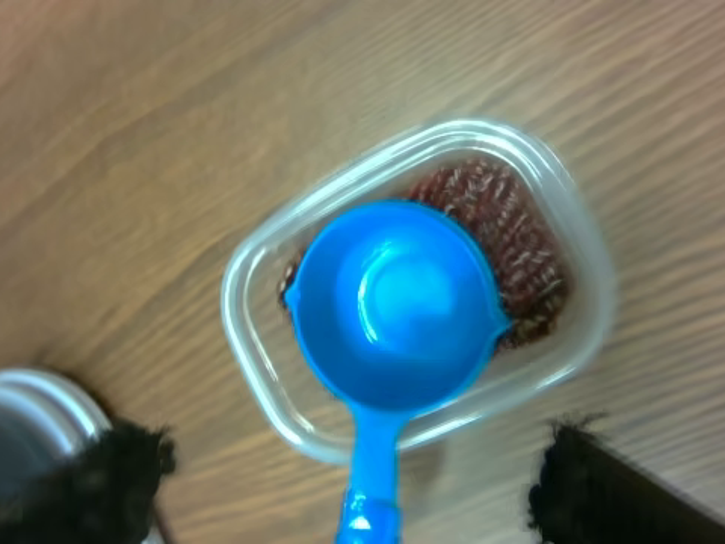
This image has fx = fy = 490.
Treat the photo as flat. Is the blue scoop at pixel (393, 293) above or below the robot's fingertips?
Above.
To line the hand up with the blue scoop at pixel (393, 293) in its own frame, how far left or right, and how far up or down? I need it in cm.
Right by 1.6 cm, down by 3.5 cm.
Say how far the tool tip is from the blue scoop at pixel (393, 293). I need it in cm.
Approximately 13.9 cm.
